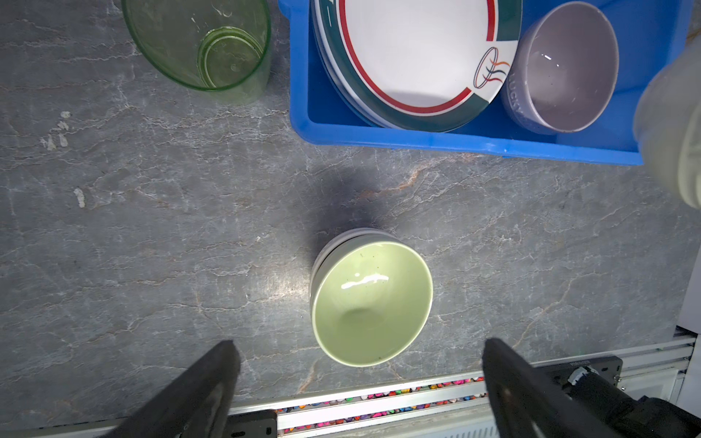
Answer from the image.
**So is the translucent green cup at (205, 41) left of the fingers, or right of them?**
left

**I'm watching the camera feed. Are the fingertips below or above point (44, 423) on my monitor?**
above

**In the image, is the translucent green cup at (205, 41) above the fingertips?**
yes

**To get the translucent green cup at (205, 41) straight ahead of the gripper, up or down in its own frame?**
up

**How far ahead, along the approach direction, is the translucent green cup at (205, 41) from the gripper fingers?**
214 mm

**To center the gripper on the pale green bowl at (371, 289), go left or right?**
right

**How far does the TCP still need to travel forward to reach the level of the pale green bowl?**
149 mm

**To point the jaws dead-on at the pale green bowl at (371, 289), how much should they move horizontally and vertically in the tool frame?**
21 mm to the right, 104 mm down

